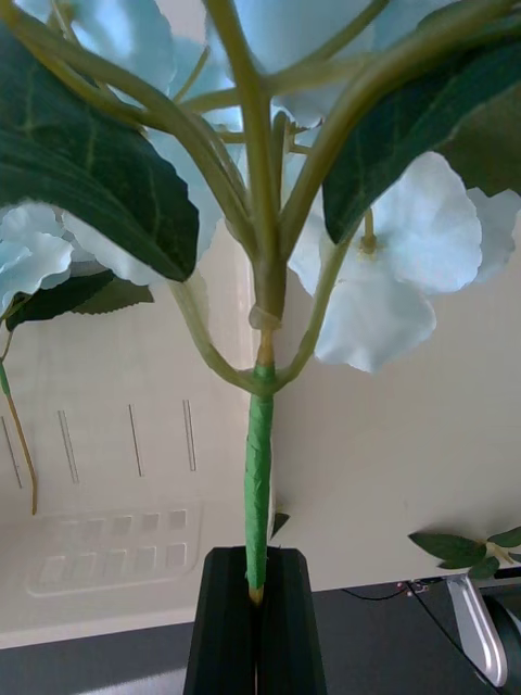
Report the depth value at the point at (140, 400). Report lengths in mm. 373 mm.
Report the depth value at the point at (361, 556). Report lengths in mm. 476 mm.
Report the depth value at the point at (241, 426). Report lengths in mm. 394 mm.
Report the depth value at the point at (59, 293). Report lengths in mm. 298 mm.
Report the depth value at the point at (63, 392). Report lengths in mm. 361 mm.
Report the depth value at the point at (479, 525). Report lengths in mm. 485 mm.
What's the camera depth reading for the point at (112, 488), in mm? 396 mm.
